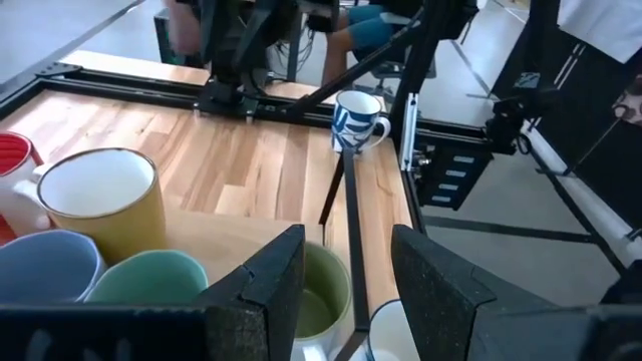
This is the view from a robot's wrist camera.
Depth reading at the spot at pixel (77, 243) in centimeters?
I'd say 27.7 cm.
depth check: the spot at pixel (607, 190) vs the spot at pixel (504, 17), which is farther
Probably the spot at pixel (504, 17).
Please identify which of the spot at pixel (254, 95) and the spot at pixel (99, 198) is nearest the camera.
That would be the spot at pixel (99, 198).
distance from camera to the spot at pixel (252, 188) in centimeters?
It's 54.5 cm away.
